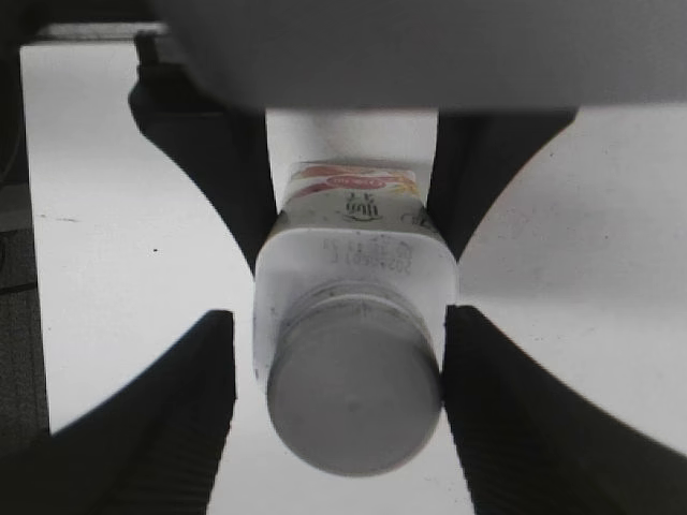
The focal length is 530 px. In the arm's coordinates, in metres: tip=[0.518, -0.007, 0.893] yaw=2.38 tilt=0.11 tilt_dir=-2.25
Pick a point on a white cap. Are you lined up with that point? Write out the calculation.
White cap: pixel (354, 397)
Going straight down, the gripper lands at: (340, 348)
Gap right in the picture ≈ 0.003 m
Gap up in the picture ≈ -0.007 m
Picture right, in the arm's axes = (cos(yaw), sin(yaw)) = (cos(2.38), sin(2.38)) = (-0.724, 0.690)
Picture up, in the arm's axes = (-sin(yaw), cos(yaw)) = (-0.690, -0.724)
Move = gap right × picture right + gap up × picture up = 0.003 × (-0.724, 0.690) + (-0.007) × (-0.690, -0.724) = (0.003, 0.007) m
Target = tip + move = (0.518, -0.007) + (0.003, 0.007) = (0.521, 0.000) m
Length of the move = √(0.003² + 0.007²) = 0.008 m
Lined up (within 0.02 m)? 0.008 < 0.02, so yes
